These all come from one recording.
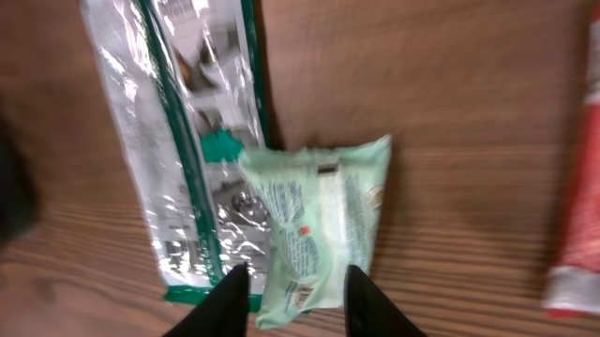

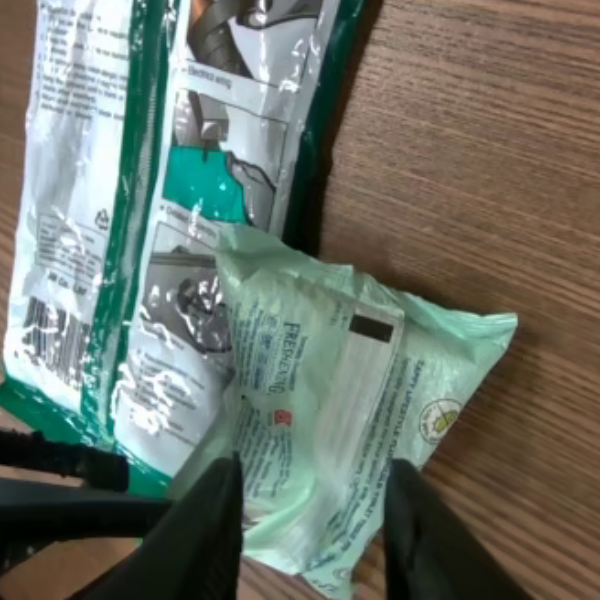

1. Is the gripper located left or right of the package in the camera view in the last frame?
Right.
